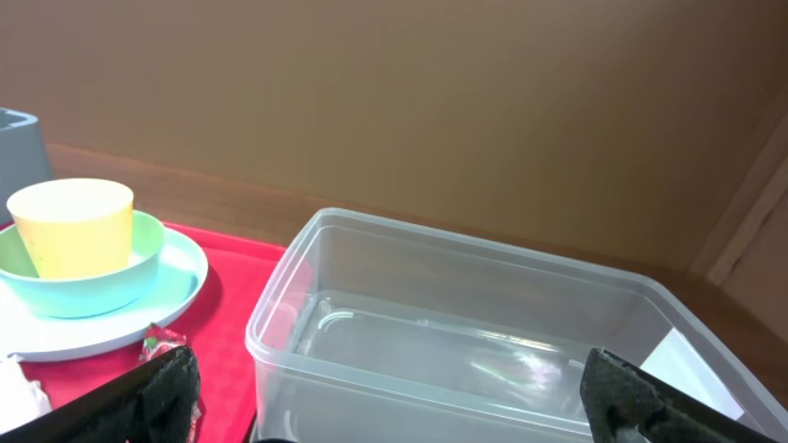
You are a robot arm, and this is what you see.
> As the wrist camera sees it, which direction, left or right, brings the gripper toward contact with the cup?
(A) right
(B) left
(B) left
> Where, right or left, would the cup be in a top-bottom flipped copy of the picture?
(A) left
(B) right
(A) left
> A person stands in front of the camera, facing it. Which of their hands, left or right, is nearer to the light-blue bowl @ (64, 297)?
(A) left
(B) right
(B) right
